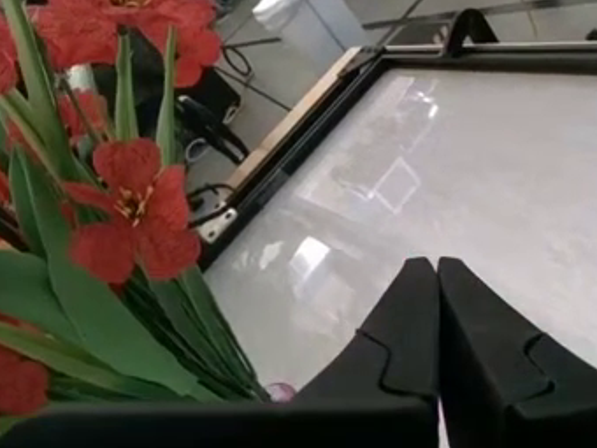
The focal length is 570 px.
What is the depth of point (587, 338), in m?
0.33
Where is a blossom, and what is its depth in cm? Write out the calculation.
Position in the image: (146, 232)
Endpoints: (124, 142), (136, 259)
Apparent size = √((136 - 124)² + (259 - 142)²) = 118 px
Actual size ≈ 3.0 cm
Depth = focal length · actual size / apparent size = 570 · 3.0 / 118 = 14.5 cm
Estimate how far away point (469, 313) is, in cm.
8.0
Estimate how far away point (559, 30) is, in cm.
230.1
